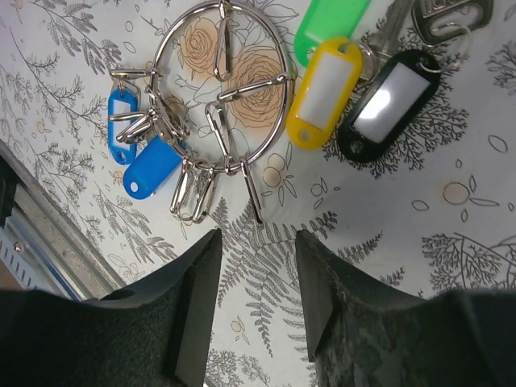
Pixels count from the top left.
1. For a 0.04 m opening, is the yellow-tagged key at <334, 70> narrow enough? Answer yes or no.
Yes
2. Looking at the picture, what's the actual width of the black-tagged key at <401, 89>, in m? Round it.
0.02
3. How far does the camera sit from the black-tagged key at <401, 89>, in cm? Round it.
12
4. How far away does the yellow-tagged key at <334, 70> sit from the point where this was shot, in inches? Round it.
5
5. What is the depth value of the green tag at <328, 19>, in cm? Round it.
13
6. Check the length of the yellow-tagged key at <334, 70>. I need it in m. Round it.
0.05
